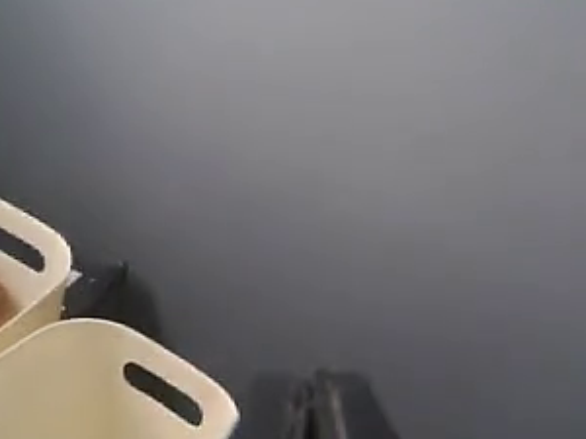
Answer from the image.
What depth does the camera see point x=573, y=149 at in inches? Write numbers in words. thirty-two inches
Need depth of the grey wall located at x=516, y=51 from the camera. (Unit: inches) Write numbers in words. thirty-two inches
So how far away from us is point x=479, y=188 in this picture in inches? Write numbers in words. thirty-five inches
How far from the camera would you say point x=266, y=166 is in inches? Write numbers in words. forty inches
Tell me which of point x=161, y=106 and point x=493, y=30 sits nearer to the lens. point x=493, y=30
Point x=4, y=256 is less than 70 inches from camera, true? yes
